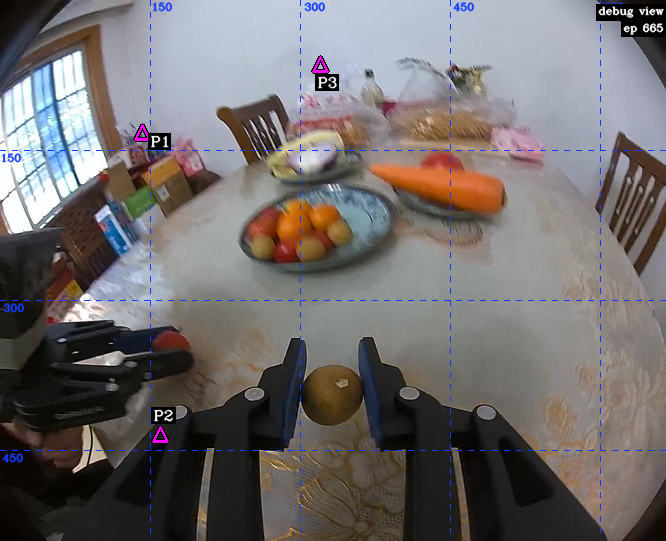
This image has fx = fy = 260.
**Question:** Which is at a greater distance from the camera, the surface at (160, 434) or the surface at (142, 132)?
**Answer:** surface at (142, 132)

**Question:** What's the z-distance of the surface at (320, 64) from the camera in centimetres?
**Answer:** 92.0

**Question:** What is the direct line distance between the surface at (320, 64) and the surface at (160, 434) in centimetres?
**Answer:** 139.7

